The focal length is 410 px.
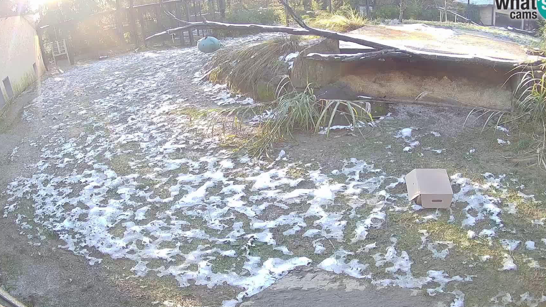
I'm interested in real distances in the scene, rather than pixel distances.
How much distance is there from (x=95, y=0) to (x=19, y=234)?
11813mm

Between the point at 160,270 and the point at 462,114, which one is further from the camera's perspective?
the point at 462,114

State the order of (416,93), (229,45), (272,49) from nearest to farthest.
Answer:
(416,93), (272,49), (229,45)

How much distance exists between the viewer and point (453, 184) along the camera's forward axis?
3.52m

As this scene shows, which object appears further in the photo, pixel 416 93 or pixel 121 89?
pixel 121 89

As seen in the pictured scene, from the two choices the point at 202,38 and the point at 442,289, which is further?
the point at 202,38

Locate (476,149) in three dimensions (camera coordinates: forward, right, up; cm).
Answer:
(401, 199, 3)

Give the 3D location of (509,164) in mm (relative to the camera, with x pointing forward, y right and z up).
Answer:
(3726, 2154, -99)

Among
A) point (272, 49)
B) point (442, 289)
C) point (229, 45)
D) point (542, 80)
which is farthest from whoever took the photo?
point (229, 45)

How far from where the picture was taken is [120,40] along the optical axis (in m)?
12.1

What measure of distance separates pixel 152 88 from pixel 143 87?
9.9 inches

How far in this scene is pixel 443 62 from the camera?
15.4ft

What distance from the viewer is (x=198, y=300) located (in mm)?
2654

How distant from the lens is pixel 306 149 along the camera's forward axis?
14.5 ft

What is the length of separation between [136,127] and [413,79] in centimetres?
364

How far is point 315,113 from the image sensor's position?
478 cm

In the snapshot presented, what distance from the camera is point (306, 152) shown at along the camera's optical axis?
4.34m

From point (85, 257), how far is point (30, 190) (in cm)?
158

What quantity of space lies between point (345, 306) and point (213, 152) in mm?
2535

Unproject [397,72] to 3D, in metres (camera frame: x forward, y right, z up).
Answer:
(5.03, 1.53, 1.00)

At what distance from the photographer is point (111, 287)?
9.25ft

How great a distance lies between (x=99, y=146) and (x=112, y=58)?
6.72 m

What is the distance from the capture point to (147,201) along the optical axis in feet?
12.4
